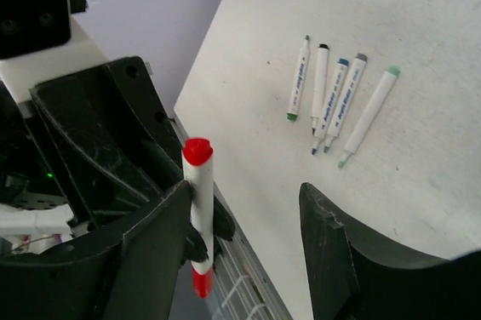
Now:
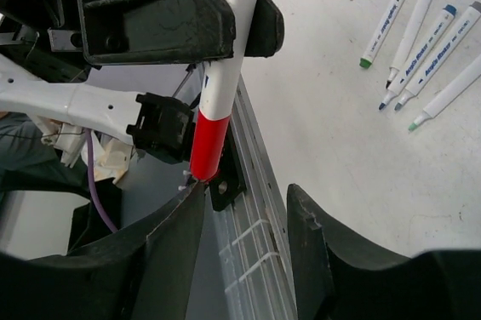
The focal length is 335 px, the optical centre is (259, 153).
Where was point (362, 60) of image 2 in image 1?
[288, 115]
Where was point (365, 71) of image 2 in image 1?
[294, 123]
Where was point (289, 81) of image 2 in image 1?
[235, 143]
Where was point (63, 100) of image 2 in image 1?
[29, 215]
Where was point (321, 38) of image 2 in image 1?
[252, 100]
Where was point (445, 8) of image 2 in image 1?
[339, 61]
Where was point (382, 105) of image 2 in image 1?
[313, 150]
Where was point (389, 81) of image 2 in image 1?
[313, 128]
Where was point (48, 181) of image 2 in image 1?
hidden
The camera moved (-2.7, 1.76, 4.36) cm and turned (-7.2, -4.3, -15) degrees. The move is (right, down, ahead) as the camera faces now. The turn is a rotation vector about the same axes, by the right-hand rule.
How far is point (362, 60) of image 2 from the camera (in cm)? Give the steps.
In image 1: (288, 115)
Lens distortion: small
Without the rotation = (288, 115) rotated by (7.2, 4.3, 15) degrees = (329, 84)
Shift in x = 329 − 362 = -33 px
Pixels from centre = 329 − 259 = 70 px
Depth = (focal length × move right − pixels from centre × move ahead) ÷ shift = (335 × (-2.7) − 70 × 4.36) ÷ (-33) = (-904.5 − 305.2) ÷ (-33) = -1209.7 ÷ (-33) = 36.7 cm
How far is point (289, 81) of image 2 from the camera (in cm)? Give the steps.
In image 1: (235, 143)
Lens distortion: small
Without the rotation = (235, 143) rotated by (7.2, 4.3, 15) degrees = (269, 98)
Shift in x = 269 − 289 = -20 px
Pixels from centre = 269 − 259 = 10 px
Depth = (focal length × move right − pixels from centre × move ahead) ÷ shift = (335 × (-2.7) − 10 × 4.36) ÷ (-20) = (-904.5 − 43.6) ÷ (-20) = -948.1 ÷ (-20) = 47.4 cm
